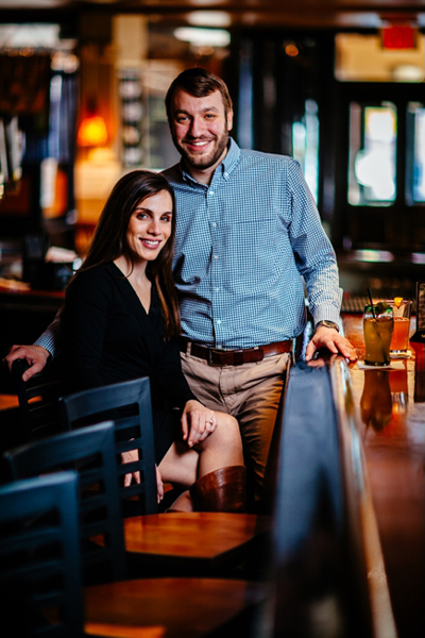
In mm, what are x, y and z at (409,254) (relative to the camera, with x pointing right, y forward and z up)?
(1721, 6445, 561)

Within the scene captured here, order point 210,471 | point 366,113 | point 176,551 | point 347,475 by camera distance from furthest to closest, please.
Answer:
point 366,113
point 210,471
point 176,551
point 347,475

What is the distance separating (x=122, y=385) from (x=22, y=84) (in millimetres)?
6695

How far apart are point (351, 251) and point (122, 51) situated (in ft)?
14.2

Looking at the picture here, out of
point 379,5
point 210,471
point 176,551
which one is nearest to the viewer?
point 176,551

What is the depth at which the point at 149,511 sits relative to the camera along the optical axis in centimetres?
189

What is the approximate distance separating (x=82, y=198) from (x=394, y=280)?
513 centimetres

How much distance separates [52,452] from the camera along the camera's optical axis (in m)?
1.33

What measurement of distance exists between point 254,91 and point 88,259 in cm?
747

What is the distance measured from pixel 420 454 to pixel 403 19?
7.94 m

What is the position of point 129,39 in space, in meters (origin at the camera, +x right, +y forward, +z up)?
(-1.03, 9.11, 3.44)

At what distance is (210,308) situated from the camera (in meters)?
2.49

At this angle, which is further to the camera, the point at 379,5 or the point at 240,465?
the point at 379,5

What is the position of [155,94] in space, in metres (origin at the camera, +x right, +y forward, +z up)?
(-0.79, 10.20, 3.10)

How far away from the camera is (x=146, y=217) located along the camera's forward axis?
234 centimetres

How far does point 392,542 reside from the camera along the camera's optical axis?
154 cm

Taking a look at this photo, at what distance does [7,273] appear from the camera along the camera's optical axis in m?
4.81

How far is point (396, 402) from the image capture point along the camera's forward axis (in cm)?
178

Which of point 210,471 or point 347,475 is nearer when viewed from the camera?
point 347,475

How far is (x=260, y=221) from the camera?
8.23 ft

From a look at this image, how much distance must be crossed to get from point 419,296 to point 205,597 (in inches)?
54.5

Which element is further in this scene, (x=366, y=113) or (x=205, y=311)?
(x=366, y=113)

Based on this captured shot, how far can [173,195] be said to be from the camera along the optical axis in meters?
2.41
